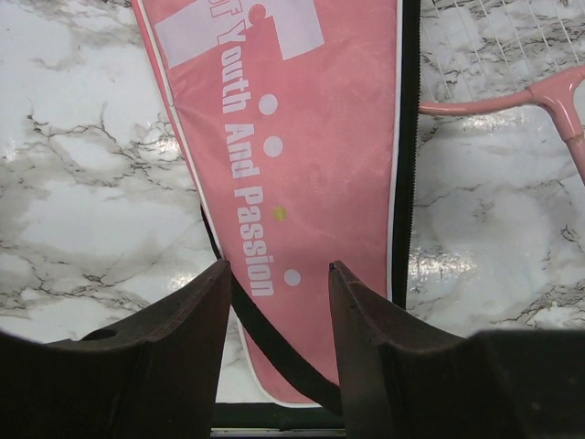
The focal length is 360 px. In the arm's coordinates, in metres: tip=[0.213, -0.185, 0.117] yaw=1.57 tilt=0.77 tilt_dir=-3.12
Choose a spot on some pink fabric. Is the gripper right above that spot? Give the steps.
Pink fabric: pixel (285, 107)
Going straight down, the gripper lands at: (287, 243)
Error right in the picture ≈ -0.001 m
Error up in the picture ≈ 0.080 m
Picture right, in the arm's axes = (cos(yaw), sin(yaw)) = (cos(1.57), sin(1.57)) = (0.001, 1.000)
Picture up, in the arm's axes = (-sin(yaw), cos(yaw)) = (-1.000, 0.001)
Move = error right · picture right + error up · picture up = -0.001 · (0.001, 1.000) + 0.080 · (-1.000, 0.001) = (-0.080, -0.001) m
Goal = tip + move = (0.213, -0.185) + (-0.080, -0.001) = (0.133, -0.186) m
Distance to move = √((-0.080)² + (-0.001)²) = 0.080 m
Lined up (within 0.02 m)? 0.080 ≥ 0.02, so no
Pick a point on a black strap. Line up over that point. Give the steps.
Black strap: pixel (303, 377)
Going straight down, the gripper lands at: (287, 243)
Error right in the picture ≈ 0.009 m
Error up in the picture ≈ -0.086 m
Picture right, in the arm's axes = (cos(yaw), sin(yaw)) = (cos(1.57), sin(1.57)) = (0.001, 1.000)
Picture up, in the arm's axes = (-sin(yaw), cos(yaw)) = (-1.000, 0.001)
Move = error right · picture right + error up · picture up = 0.009 · (0.001, 1.000) + (-0.086) · (-1.000, 0.001) = (0.086, 0.009) m
Goal = tip + move = (0.213, -0.185) + (0.086, 0.009) = (0.299, -0.176) m
Distance to move = √(0.086² + 0.009²) = 0.086 m
Lined up before the move (within 0.02 m)? 0.086 ≥ 0.02, so no
